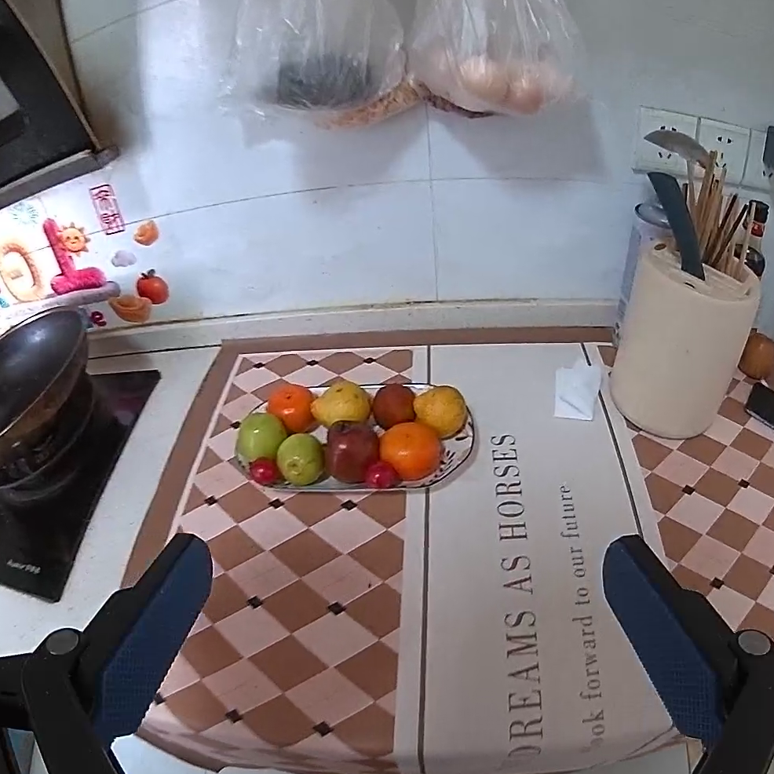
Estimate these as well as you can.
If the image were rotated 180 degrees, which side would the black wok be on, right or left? right
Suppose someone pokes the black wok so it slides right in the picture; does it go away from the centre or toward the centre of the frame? toward the centre
